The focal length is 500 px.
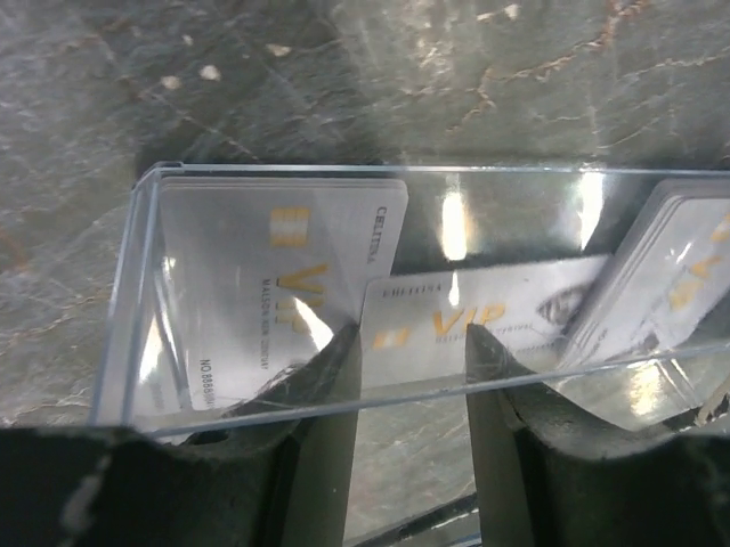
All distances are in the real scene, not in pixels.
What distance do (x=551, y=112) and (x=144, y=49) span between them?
0.291ft

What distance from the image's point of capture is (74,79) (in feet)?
0.30

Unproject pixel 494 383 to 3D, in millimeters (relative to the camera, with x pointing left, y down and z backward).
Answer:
(-26, 22, -97)

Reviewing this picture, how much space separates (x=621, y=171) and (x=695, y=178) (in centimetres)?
3.2

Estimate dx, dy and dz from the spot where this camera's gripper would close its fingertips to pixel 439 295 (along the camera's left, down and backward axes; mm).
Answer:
(-10, -12, -11)

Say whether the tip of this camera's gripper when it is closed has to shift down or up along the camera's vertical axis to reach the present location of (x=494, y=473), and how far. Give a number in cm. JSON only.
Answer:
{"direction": "down", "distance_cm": 1.9}

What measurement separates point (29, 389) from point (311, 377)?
92 millimetres

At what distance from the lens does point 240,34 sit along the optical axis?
0.302 feet

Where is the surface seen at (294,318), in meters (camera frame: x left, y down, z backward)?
(0.020, 0.013, -0.145)

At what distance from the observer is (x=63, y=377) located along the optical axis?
14.6cm

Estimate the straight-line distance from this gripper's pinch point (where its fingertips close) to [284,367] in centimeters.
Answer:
4.1

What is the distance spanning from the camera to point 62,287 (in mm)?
124

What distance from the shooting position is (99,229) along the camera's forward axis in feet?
0.38

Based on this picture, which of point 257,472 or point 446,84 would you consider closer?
point 257,472

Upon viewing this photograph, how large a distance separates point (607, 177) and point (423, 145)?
2.37 inches

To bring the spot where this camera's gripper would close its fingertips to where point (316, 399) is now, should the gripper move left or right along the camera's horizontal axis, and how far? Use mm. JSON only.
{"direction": "left", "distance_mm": 24}

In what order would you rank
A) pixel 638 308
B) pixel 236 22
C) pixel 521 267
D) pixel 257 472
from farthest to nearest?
pixel 638 308 → pixel 521 267 → pixel 236 22 → pixel 257 472

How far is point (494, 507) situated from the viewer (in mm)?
92

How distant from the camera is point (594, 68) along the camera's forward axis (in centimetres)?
11.2

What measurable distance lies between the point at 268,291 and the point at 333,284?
0.060ft

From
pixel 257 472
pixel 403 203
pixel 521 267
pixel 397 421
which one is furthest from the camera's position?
pixel 397 421

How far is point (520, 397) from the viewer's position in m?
0.09

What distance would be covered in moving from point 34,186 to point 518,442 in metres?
0.10

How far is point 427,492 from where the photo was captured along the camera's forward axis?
0.29 m

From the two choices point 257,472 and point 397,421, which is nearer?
point 257,472

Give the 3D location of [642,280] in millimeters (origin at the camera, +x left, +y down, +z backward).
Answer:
(-102, 3, -170)

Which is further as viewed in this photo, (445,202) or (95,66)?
(445,202)
